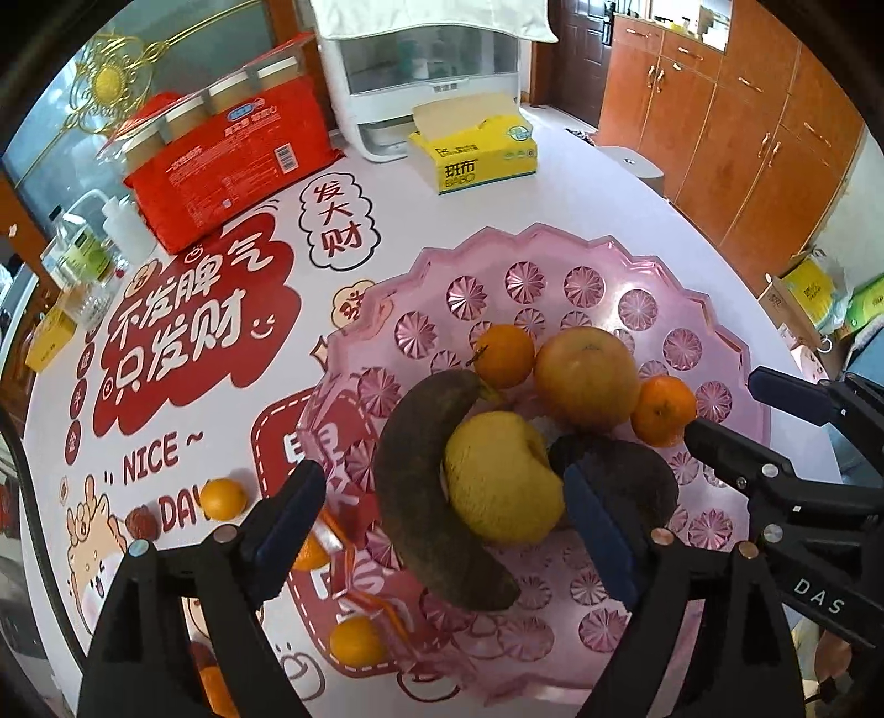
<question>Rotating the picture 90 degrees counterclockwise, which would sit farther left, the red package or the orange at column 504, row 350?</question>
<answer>The red package</answer>
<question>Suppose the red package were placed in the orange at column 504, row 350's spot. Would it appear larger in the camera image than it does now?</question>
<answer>Yes</answer>
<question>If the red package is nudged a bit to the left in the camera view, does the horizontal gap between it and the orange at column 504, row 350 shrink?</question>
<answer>No</answer>
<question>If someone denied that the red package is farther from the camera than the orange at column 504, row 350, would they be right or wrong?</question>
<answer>Wrong</answer>
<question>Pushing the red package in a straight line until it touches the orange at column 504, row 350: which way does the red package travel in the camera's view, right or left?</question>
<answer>Right</answer>
